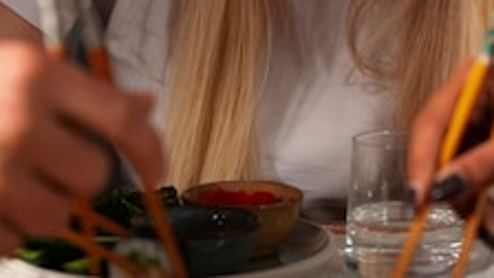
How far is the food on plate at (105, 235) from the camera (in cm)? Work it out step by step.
Opposite edges: (17, 255), (186, 274)
Real span ≈ 13.9 cm
Apparent span = √((186 − 17)² + (274 − 255)²) = 170 px
Focal length ≈ 1780 px
Distance = focal length × real span ÷ apparent span = 1780 × 13.9 ÷ 170 = 145.5 cm
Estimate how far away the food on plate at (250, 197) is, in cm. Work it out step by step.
Opposite edges: (183, 197), (303, 197)
Real span ≈ 10.4 cm
Apparent span = 303 − 183 = 120 px
Distance = focal length × real span ÷ apparent span = 1780 × 10.4 ÷ 120 = 154.3 cm
